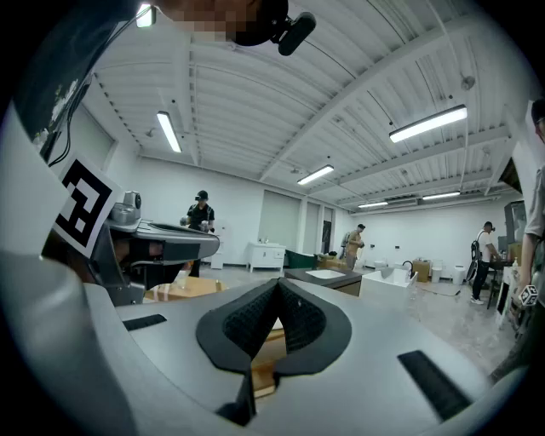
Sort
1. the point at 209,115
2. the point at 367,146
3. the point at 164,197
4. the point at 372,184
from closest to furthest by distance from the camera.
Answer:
the point at 209,115, the point at 367,146, the point at 164,197, the point at 372,184

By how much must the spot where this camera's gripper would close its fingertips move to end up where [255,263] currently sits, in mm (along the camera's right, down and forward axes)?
(-608, 1152, 3160)

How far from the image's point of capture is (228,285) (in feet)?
7.204

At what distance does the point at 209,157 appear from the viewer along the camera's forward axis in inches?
115.65

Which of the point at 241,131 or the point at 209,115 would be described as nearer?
the point at 209,115

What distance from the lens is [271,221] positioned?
4.081 m

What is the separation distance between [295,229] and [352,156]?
292.2 cm

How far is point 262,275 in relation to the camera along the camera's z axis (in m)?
3.079

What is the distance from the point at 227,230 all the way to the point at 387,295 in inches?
142.99

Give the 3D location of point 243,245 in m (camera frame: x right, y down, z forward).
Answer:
(-1.004, 0.794, 3.562)

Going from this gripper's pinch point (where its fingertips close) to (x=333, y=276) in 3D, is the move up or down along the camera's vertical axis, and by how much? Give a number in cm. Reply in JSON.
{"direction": "down", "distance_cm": 56.3}

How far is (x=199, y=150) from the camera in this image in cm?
263.2

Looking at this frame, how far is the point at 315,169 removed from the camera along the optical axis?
10.094 feet

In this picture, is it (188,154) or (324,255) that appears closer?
(188,154)

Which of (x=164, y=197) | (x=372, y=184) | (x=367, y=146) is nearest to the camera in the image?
(x=367, y=146)

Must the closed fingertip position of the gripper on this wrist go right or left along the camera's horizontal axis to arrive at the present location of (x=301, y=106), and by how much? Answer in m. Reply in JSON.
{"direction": "right", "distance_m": 0.323}

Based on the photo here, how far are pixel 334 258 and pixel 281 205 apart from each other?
250.0 centimetres

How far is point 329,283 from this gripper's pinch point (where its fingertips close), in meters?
1.074

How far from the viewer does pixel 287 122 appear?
5.699ft

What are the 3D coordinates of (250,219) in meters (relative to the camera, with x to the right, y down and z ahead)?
(-0.808, 0.042, 3.727)

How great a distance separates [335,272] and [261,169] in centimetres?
307.4

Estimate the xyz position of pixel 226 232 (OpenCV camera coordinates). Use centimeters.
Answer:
(-138.9, 38.4, 333.7)

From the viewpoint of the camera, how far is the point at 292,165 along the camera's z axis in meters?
2.780

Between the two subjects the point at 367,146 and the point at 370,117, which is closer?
the point at 370,117

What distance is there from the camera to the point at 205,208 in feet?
6.358

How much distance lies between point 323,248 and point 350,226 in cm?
167.6

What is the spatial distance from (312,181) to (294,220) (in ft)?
4.806
